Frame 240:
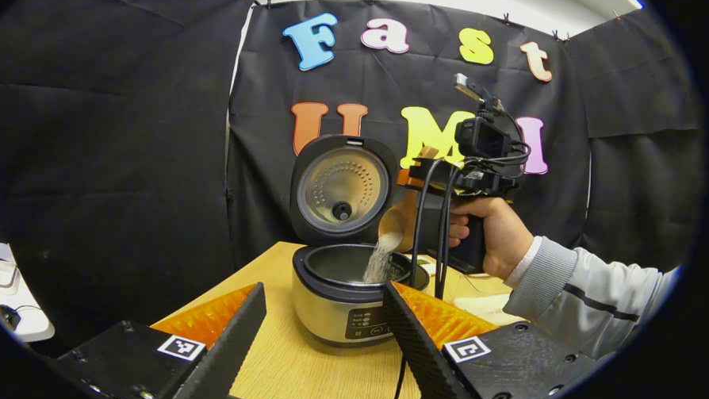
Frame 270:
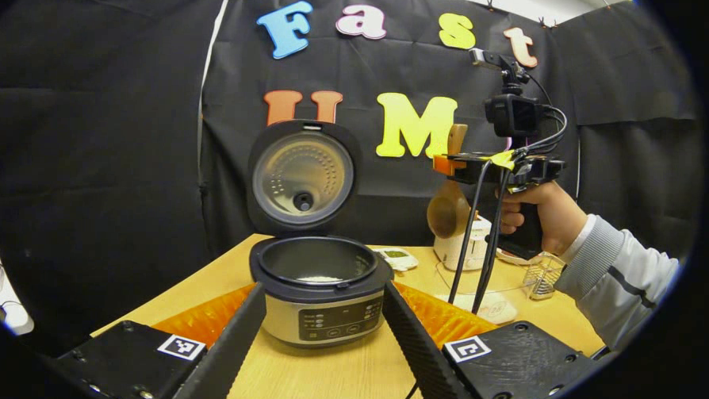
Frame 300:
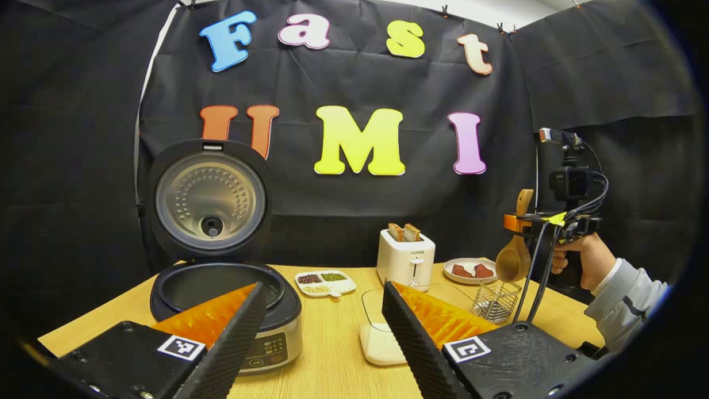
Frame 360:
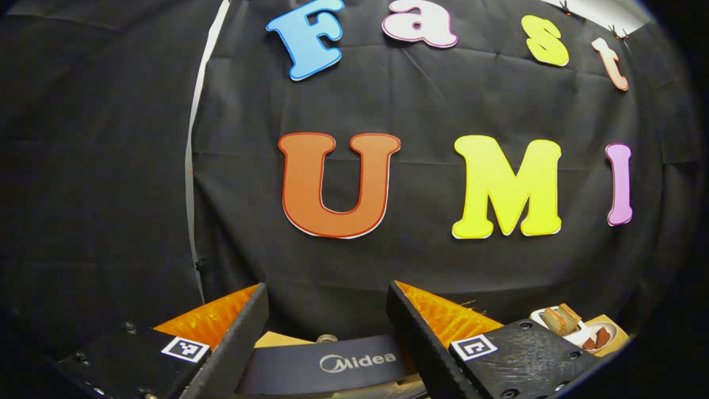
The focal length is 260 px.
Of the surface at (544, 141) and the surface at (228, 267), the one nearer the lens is the surface at (544, 141).
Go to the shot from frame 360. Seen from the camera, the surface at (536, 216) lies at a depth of 0.553 meters.
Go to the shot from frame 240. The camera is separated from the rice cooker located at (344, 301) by 0.316 meters.
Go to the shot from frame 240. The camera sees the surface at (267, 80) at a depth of 0.944 meters.
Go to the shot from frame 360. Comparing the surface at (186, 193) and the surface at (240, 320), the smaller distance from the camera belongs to the surface at (240, 320).
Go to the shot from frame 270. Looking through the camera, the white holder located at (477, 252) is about 0.629 meters away.
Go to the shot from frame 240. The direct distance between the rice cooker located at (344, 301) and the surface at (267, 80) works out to 1.037 meters.
